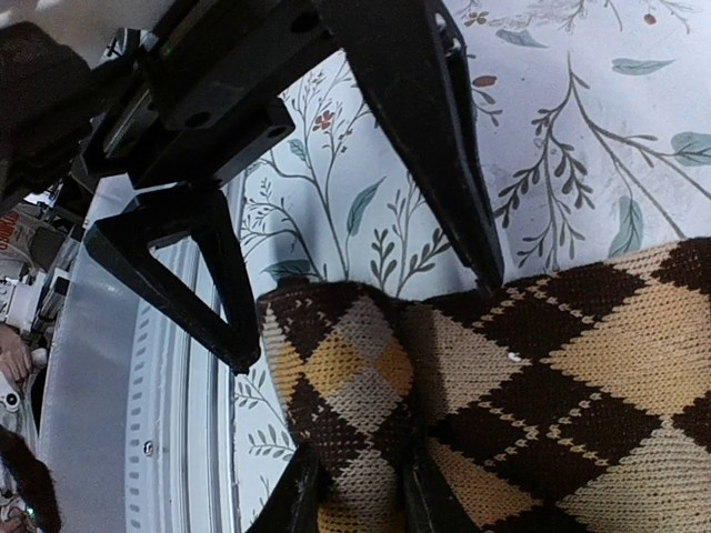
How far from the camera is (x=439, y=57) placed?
0.198 ft

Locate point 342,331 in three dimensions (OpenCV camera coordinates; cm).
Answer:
(-0.4, 1.6, 9.0)

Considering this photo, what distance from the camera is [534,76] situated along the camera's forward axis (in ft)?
0.430

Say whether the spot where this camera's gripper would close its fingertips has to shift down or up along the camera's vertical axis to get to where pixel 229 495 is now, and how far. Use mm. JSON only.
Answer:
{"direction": "down", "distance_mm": 53}

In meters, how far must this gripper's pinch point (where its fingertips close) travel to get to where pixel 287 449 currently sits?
0.054

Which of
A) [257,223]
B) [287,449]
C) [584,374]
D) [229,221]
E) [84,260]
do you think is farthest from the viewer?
[84,260]

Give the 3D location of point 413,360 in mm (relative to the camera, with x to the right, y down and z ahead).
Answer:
(17, 29, 109)

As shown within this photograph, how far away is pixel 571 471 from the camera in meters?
0.073

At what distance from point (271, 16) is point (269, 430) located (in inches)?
5.69

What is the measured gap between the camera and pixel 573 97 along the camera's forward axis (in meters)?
0.117

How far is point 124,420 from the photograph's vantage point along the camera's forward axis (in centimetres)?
22.2

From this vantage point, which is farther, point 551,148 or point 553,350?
point 551,148

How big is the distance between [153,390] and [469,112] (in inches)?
9.14

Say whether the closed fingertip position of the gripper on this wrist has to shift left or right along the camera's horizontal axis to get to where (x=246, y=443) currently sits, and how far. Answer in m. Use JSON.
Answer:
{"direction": "left", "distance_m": 0.050}

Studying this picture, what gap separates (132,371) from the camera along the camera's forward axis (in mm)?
237

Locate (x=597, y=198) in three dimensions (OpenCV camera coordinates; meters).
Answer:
(0.075, -0.020, 0.101)

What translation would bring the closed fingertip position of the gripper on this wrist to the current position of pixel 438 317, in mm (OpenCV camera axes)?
(23, -37, 16)

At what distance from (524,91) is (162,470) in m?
0.264

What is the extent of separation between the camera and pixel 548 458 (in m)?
0.078

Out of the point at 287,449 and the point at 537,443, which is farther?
the point at 287,449

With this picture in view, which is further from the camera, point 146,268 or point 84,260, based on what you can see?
point 84,260

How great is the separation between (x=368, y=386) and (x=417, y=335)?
1.24 inches

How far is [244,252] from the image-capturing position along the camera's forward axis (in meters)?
0.201

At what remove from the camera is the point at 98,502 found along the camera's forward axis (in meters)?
0.215

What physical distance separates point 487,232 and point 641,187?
2.45 inches

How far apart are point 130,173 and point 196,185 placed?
0.101 feet

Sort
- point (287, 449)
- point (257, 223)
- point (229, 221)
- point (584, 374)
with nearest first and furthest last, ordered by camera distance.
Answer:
point (584, 374) < point (287, 449) < point (229, 221) < point (257, 223)
